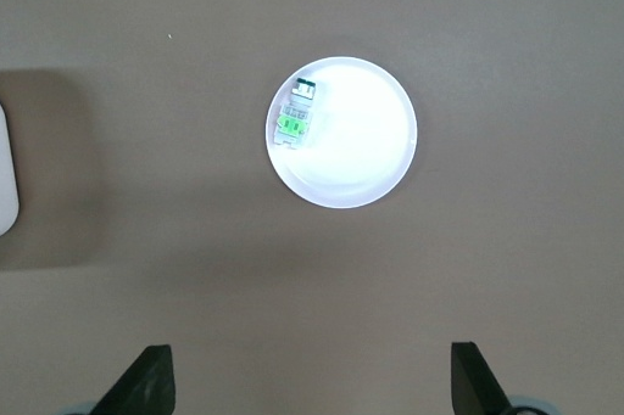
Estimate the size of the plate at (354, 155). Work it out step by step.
True size ≈ 18.5 cm
Edges: (341, 56), (341, 207)
Size in pixels = 207 - 56 = 151 px
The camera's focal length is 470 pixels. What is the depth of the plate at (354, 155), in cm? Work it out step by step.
Depth = focal length × true size / size in pixels = 470 × 18.5 / 151 = 57.6 cm
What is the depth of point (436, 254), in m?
0.609
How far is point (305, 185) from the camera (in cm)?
59.4
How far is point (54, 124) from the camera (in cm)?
59.8
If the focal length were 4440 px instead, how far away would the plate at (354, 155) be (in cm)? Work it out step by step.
Depth = focal length × true size / size in pixels = 4440 × 18.5 / 151 = 544.0 cm
